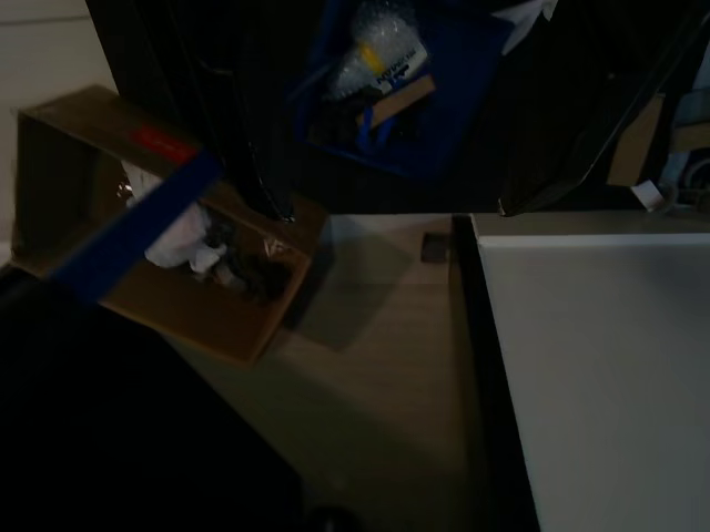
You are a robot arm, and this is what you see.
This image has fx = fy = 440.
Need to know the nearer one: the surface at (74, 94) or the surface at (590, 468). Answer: The surface at (590, 468) is nearer the lens.
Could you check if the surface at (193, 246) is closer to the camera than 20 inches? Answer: no
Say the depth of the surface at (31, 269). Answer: It's 27.1 inches away.
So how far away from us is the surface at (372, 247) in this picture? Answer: It's roughly 32.0 inches from the lens.
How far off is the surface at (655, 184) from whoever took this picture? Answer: That's 26.7 inches.
